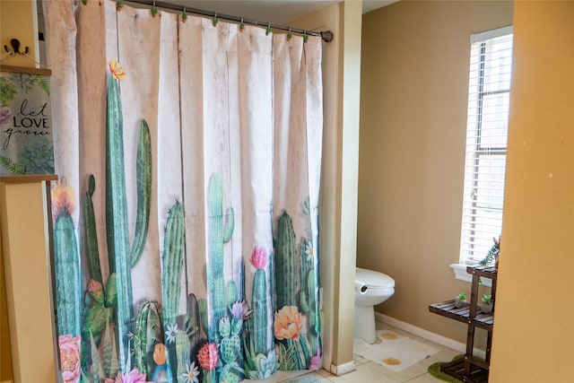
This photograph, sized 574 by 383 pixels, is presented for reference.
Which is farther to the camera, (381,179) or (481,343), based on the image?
(381,179)

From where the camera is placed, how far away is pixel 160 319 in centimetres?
199

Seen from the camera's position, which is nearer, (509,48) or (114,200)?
(114,200)

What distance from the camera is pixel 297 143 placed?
7.79 ft

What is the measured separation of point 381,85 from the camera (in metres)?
3.31

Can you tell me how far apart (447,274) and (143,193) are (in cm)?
215

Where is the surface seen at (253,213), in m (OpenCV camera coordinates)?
(-0.18, 0.12, 2.24)

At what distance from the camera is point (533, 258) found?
104 centimetres

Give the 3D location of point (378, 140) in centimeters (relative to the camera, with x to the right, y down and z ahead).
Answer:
(74, -41, 335)

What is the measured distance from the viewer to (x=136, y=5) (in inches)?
75.0

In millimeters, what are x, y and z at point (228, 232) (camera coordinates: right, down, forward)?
(-308, 216, 2188)

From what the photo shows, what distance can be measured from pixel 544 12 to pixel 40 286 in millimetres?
1838

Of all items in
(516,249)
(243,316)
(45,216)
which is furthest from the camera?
(243,316)

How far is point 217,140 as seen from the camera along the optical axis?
6.89 ft

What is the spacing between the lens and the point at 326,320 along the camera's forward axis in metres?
2.58

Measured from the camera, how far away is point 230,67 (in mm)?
2125

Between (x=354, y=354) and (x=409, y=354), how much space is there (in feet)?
1.22

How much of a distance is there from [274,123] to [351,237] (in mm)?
834

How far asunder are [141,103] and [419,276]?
91.0 inches

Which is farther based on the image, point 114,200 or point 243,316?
point 243,316

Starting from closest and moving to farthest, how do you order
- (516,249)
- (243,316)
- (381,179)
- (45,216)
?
(516,249), (45,216), (243,316), (381,179)

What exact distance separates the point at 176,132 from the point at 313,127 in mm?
798

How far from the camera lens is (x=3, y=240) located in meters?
1.56
